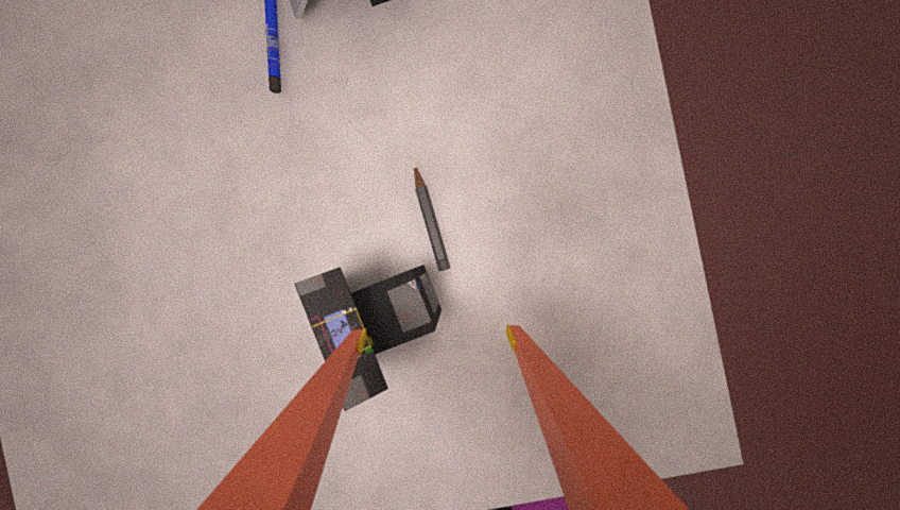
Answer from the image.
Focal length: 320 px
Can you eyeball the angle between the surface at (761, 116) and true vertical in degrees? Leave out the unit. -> 90
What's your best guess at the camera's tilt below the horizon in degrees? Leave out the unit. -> 88
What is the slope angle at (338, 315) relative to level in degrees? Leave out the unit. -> 21
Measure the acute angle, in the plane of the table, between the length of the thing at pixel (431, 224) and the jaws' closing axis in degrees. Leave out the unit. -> 75
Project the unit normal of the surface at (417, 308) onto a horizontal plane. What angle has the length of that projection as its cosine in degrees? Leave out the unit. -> 89
